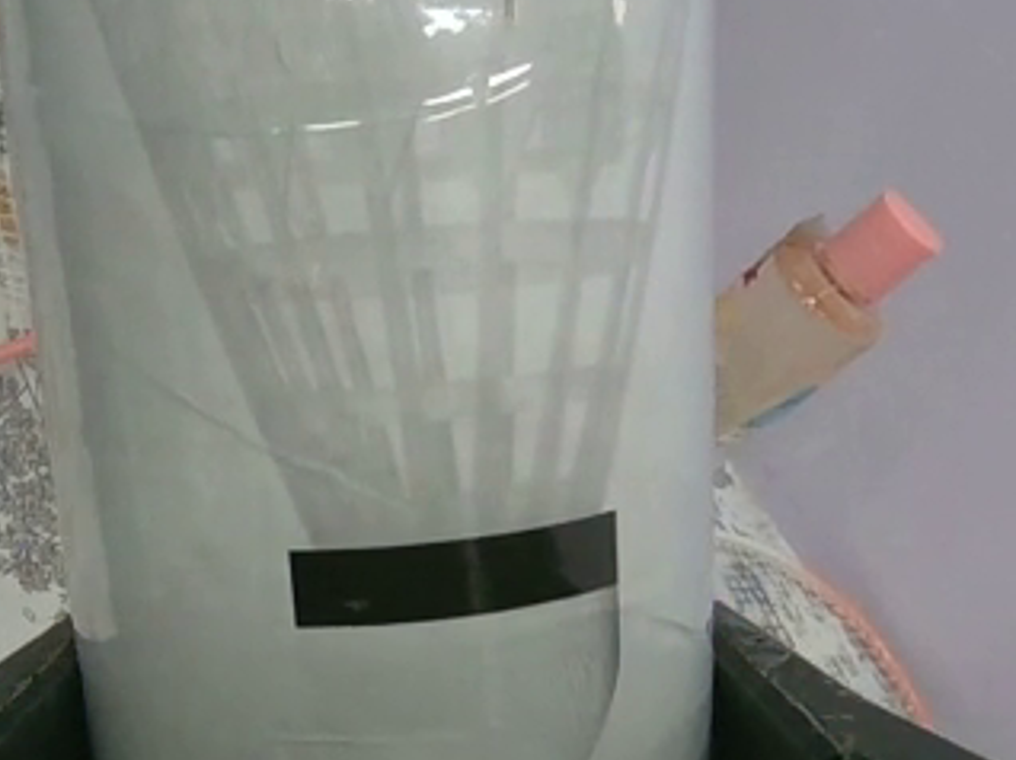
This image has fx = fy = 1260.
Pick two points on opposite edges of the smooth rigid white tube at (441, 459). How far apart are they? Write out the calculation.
Physical size ≈ 5.4 cm
Edges: (56, 461), (708, 458)
Apparent size = √((708 − 56)² + (461 − 458)²) = 652 px
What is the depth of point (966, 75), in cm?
60.4
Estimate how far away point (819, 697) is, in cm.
10.9
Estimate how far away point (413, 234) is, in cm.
8.7
